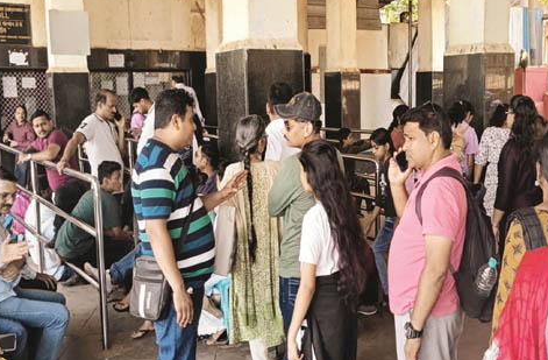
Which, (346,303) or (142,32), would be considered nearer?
(346,303)

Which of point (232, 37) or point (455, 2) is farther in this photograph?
point (455, 2)

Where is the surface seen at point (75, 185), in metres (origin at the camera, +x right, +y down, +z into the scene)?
(-1.67, 0.05, 4.89)

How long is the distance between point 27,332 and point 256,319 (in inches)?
47.6

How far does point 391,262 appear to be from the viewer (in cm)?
217

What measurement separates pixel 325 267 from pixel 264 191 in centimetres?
76

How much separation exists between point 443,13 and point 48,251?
10331 mm

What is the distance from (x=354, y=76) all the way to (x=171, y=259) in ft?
29.7

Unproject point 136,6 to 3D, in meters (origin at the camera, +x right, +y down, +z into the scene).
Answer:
(-2.31, -2.93, 9.64)

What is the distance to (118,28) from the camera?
9.50 m

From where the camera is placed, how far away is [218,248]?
2.82m

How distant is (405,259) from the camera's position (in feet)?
6.87

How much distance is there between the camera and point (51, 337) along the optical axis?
10.2ft

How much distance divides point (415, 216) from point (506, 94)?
13.8 feet

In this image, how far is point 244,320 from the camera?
9.64 ft

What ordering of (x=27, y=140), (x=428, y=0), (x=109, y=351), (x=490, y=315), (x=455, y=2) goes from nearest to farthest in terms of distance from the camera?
(x=490, y=315), (x=109, y=351), (x=455, y=2), (x=27, y=140), (x=428, y=0)

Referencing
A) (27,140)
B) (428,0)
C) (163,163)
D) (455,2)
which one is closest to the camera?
(163,163)

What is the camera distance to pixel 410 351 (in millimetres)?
2034

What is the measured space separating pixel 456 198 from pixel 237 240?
1.29 meters

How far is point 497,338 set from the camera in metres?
1.34

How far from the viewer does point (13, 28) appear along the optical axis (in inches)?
340

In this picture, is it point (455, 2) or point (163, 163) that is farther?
point (455, 2)

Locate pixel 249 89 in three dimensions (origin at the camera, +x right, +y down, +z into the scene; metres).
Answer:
(-0.16, -0.61, 3.80)
